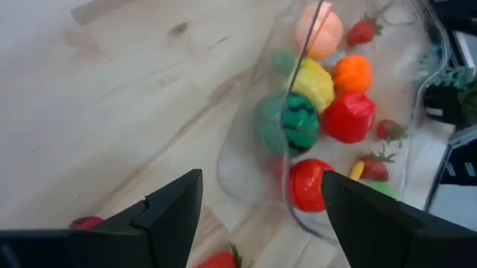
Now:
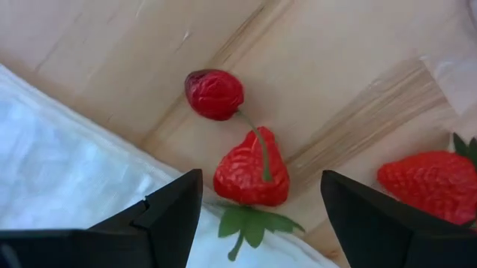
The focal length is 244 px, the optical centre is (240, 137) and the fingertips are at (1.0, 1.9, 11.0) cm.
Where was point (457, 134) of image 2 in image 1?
[231, 242]
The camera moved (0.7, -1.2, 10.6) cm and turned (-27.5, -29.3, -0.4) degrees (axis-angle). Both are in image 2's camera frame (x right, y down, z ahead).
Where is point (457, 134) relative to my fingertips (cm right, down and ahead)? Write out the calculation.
Match in image 1: (231, 242)
Lens distortion: small
With the camera's turn undone = (231, 242) rotated by (27.5, 29.3, 0.4) degrees = (362, 122)
Parallax in x = 362 − 457 = -95 px
Pixels from centre = 362 − 240 = 122 px
Depth = (focal length × move right − pixels from centre × move ahead) / parallax = (244 × 0.7 − 122 × 10.6) / (-95) = (170.8 − 1293.2) / (-95) = -1122.4 / (-95) = 11.8 cm
Right of the camera = (x − centre x) × depth / focal length = (457 − 240) × 11.8 / 244 = 10.5 cm
Down from the camera = (y − centre y) × depth / focal length = (134 − 137) × 11.8 / 244 = -0.1 cm
Offset = (right, down, depth) − fingertips = (10.5, -0.1, 11.8) − (1.0, 1.9, 11.0) = (9.5, -2.0, 0.8) cm
Would closing now pinch that exact spot? no
